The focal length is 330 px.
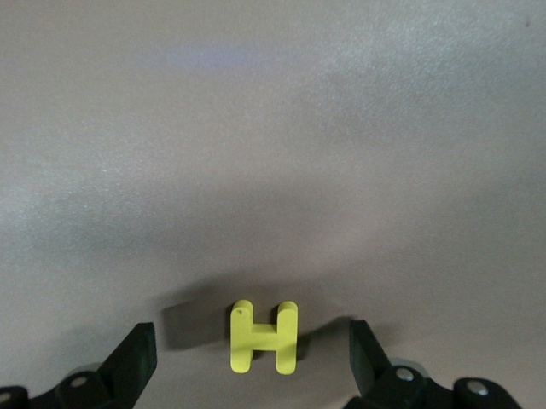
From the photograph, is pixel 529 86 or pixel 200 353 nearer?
pixel 529 86

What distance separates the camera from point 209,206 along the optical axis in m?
0.144

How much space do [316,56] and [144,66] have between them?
7.0 cm

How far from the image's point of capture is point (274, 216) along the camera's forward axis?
14.4cm

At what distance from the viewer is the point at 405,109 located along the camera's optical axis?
13.5 cm

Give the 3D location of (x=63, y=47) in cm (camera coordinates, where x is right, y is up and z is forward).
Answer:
(-8.7, 6.5, 13.4)

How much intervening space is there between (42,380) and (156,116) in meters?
0.141

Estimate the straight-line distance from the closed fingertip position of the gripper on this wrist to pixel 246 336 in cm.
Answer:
1.9

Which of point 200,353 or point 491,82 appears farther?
point 200,353

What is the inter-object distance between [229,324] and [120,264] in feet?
0.186

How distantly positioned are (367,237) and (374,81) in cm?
6.5

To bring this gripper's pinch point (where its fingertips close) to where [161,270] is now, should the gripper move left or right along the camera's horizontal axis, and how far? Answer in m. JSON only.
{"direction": "left", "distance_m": 0.041}

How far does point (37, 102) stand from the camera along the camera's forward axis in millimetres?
138

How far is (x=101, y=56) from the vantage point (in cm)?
13.4

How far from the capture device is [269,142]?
139 millimetres

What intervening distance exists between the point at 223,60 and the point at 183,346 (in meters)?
0.130

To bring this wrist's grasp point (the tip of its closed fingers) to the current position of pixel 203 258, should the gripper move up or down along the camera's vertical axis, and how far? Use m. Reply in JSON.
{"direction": "up", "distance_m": 0.036}

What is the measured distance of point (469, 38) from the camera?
0.130 m

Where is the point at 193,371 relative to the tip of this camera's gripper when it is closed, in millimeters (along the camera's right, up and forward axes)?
(-29, -21, -5)

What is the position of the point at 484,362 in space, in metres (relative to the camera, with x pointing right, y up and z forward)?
(0.098, -0.074, 0.154)

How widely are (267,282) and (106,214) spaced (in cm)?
7.8

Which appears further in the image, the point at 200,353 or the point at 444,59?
the point at 200,353

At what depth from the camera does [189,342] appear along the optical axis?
0.510ft

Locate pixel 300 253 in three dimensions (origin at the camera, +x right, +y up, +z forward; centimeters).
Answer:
(1.1, -2.1, 14.7)

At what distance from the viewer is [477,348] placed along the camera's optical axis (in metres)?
0.152
